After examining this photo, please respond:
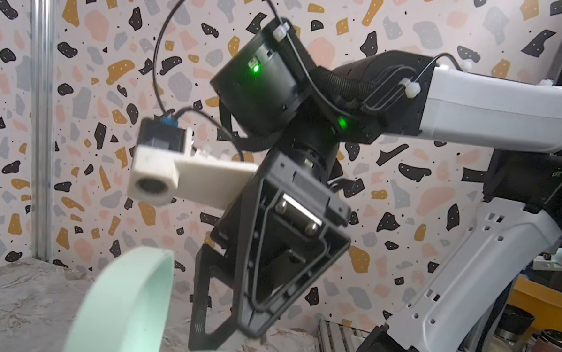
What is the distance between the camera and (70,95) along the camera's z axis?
0.704 metres

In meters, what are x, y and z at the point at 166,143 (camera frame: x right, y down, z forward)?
(-0.077, -0.020, 0.206)

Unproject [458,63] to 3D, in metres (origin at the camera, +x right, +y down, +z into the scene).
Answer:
(0.319, -0.186, 0.710)

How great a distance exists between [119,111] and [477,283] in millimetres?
724

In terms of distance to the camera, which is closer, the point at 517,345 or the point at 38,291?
the point at 38,291

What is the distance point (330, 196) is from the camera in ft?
0.697

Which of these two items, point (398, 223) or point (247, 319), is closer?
point (247, 319)

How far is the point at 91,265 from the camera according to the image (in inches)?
28.78

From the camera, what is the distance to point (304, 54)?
0.886ft

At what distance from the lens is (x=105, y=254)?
2.394 ft

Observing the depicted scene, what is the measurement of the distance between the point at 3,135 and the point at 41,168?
116mm

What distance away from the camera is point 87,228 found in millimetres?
727

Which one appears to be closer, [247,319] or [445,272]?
[247,319]

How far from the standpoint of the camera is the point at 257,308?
15.6 centimetres

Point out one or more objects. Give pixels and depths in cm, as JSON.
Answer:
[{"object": "yellow bowl", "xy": [548, 309], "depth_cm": 77.4}]

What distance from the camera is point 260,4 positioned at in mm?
707

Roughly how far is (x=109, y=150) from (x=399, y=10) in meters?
0.665

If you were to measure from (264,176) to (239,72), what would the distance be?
0.095 meters
